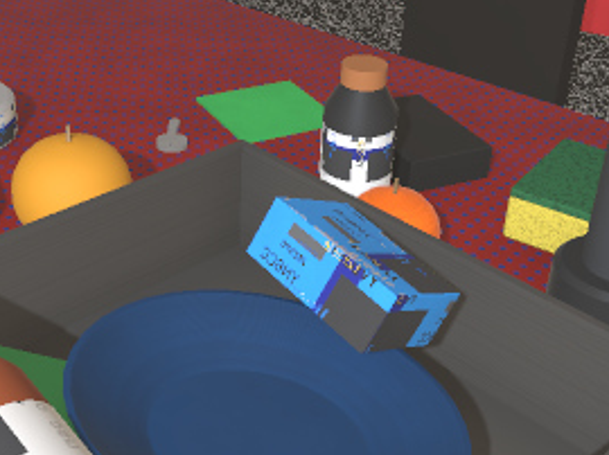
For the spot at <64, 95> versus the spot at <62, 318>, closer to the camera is the spot at <62, 318>.
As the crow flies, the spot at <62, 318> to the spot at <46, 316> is 1 cm.
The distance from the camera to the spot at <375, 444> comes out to 44 cm.
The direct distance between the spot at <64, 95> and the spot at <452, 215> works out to 35 cm.
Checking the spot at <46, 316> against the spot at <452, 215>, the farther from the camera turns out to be the spot at <452, 215>.
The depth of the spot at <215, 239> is 64 cm.
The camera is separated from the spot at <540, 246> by 68 cm.
